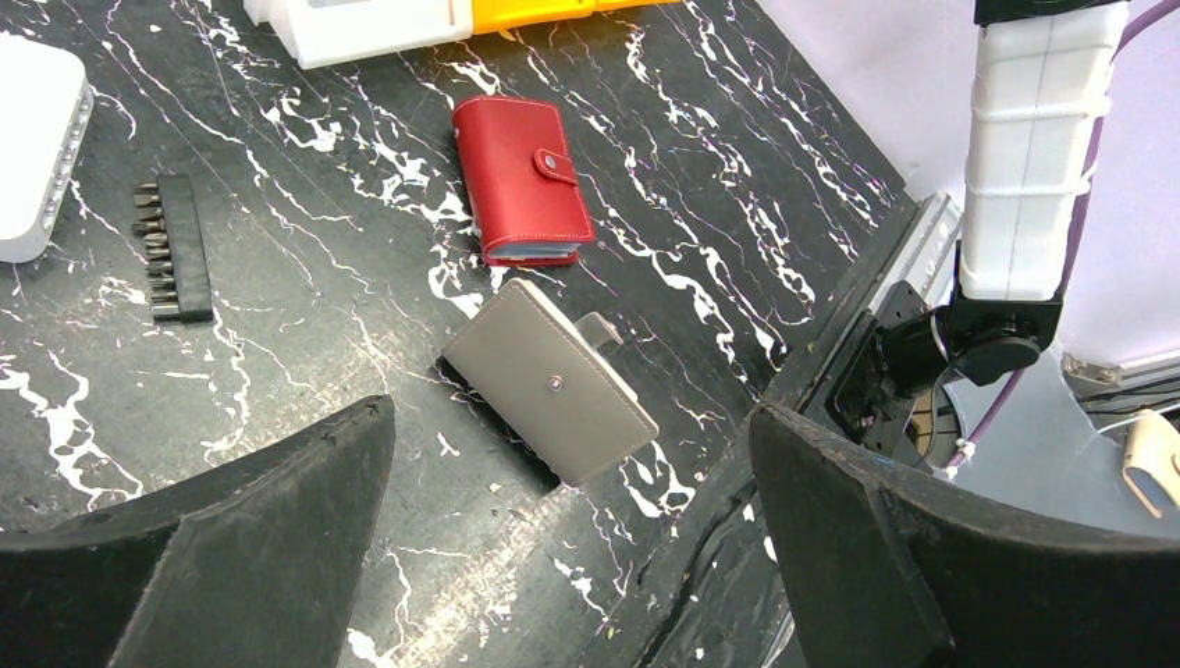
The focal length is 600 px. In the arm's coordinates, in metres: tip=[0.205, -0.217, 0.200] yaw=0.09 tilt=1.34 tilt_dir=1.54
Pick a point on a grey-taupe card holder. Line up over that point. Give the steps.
Grey-taupe card holder: at (522, 354)
Where the gripper would land: (395, 511)
Gap right in the picture: about 0.041 m
Gap up in the picture: about 0.074 m
Picture right, in the arm's axes = (cos(yaw), sin(yaw)) = (cos(0.09), sin(0.09)) = (0.996, 0.090)
Picture up, in the arm's axes = (-sin(yaw), cos(yaw)) = (-0.090, 0.996)
Move = gap right * picture right + gap up * picture up = 0.041 * (0.996, 0.090) + 0.074 * (-0.090, 0.996) = (0.034, 0.077) m
Target = tip + move = (0.205, -0.217) + (0.034, 0.077) = (0.239, -0.140) m
Length of the move = sqrt(0.034^2 + 0.077^2) = 0.084 m
Lined up already (within 0.02 m)? 0.084 >= 0.02, so no
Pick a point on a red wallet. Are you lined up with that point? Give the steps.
Red wallet: at (535, 223)
Where the gripper would land: (395, 511)
Gap right in the picture: about 0.052 m
Gap up in the picture: about 0.168 m
Picture right, in the arm's axes = (cos(yaw), sin(yaw)) = (cos(0.09), sin(0.09)) = (0.996, 0.090)
Picture up, in the arm's axes = (-sin(yaw), cos(yaw)) = (-0.090, 0.996)
Move = gap right * picture right + gap up * picture up = 0.052 * (0.996, 0.090) + 0.168 * (-0.090, 0.996) = (0.037, 0.172) m
Target = tip + move = (0.205, -0.217) + (0.037, 0.172) = (0.242, -0.045) m
Length of the move = sqrt(0.037^2 + 0.172^2) = 0.176 m
Lined up (within 0.02 m)? 0.176 >= 0.02, so no
